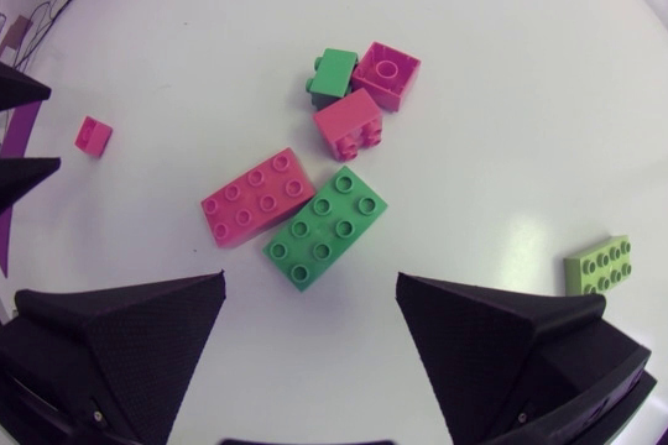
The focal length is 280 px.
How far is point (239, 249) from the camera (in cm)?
17.0
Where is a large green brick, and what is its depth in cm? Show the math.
Pixel: (316, 236)
Opposite edges: (281, 271), (367, 185)
Apparent span = √((367 − 281)² + (271 − 185)²) = 122 px
Physical span ≈ 6.2 cm
Depth = focal length × physical span / apparent span = 280 × 6.2 / 122 = 14.2 cm
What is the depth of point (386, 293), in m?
0.150
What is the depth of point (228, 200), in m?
0.153
